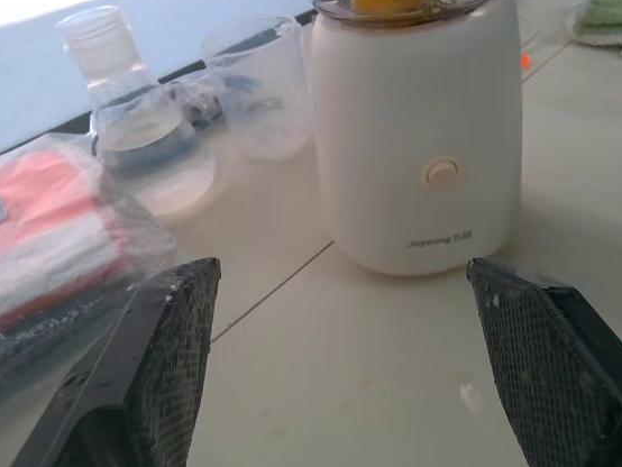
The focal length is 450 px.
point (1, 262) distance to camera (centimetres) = 29.3
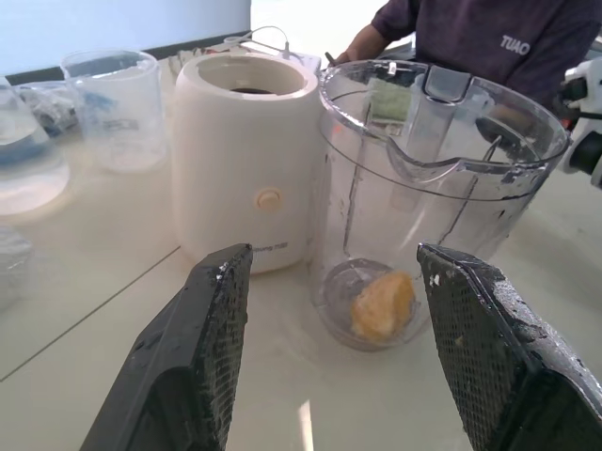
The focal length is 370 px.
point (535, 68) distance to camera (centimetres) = 84.7
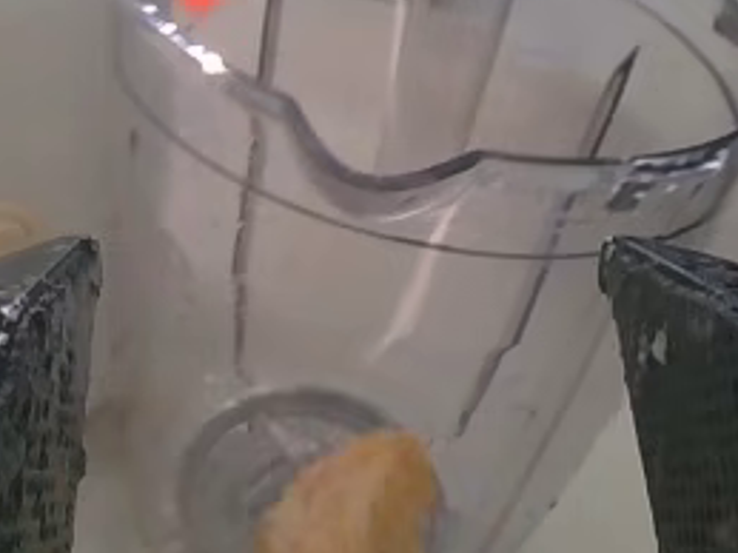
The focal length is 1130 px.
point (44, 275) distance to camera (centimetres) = 8.5
